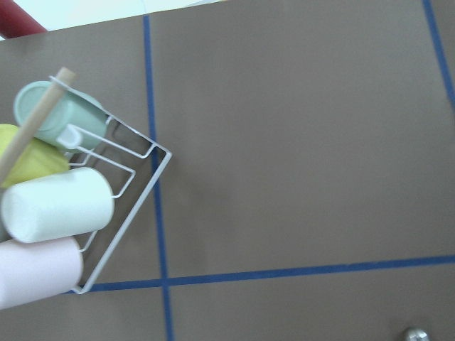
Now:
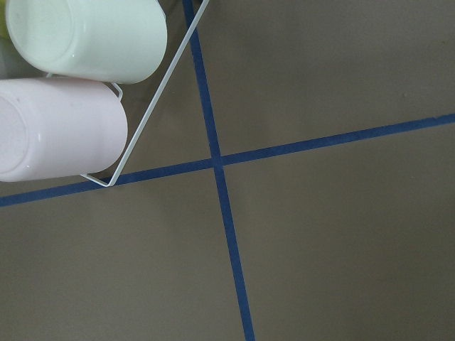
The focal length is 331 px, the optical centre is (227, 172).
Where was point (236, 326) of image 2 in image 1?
out of view
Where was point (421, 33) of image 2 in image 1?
[390, 146]
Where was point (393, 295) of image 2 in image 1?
out of view
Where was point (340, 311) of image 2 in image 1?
out of view
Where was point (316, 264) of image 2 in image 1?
out of view
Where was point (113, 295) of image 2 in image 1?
out of view
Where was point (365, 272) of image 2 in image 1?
out of view
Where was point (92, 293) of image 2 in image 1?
out of view
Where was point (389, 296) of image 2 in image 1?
out of view
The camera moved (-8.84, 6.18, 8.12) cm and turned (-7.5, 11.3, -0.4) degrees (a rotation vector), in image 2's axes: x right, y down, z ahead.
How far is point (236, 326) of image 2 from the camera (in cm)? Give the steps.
Match in image 1: out of view, so can't triangulate
Depth ≈ 34.6 cm
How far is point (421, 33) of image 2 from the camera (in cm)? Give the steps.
Match in image 1: (390, 146)
Lens distortion: small
Without the rotation = (390, 146) rotated by (7.5, -11.3, 0.4) degrees = (318, 106)
Parallax in x = 318 − 421 = -103 px
Pixels from centre = 318 − 227 = 91 px
Depth = (focal length × move right − pixels from centre × move ahead) / parallax = (331 × (-8.84) − 91 × 8.12) / (-103) = (-2926.04 − 738.92) / (-103) = -3664.96 / (-103) = 35.6 cm
